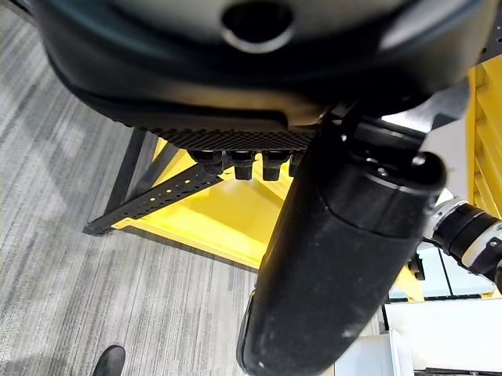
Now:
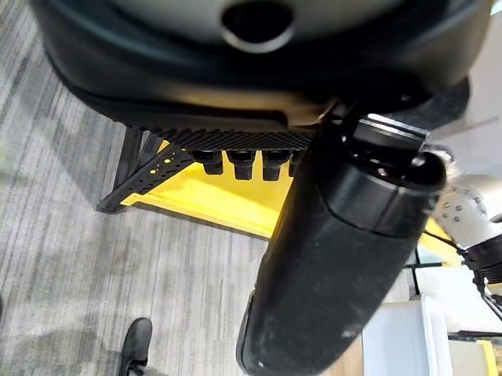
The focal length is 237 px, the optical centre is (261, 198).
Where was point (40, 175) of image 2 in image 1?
[32, 194]
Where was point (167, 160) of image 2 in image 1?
[168, 191]
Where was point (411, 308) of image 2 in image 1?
[380, 341]
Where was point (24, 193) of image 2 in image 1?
[14, 211]
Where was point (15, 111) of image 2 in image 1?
[17, 132]
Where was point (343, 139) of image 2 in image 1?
on the gripper
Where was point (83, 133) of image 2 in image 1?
[80, 157]
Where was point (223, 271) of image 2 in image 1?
[201, 299]
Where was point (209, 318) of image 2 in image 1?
[183, 349]
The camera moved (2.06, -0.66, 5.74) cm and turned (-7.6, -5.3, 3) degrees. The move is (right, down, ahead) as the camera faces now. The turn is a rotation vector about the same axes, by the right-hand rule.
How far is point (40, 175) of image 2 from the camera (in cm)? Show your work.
In image 1: (32, 194)
Lens distortion: small
Without the rotation = (32, 194) rotated by (7.6, 5.3, -3) degrees = (69, 175)
Parallax in x = 69 - 40 = 29 px
Pixels from centre = 69 - 261 = -192 px
Depth = (focal length × move right - pixels from centre × move ahead) / parallax = (237 × 2.06 - (-192) × 5.74) / 29 = (488.22 - (-1102.08)) / 29 = 1590.3 / 29 = 54.8 cm
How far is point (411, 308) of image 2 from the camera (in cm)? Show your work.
In image 1: (380, 341)
Lens distortion: small
Without the rotation = (380, 341) rotated by (7.6, 5.3, -3) degrees = (406, 300)
Parallax in y = 300 - 308 = -8 px, too small to triangulate
Estimated depth ≈ 99.4 cm
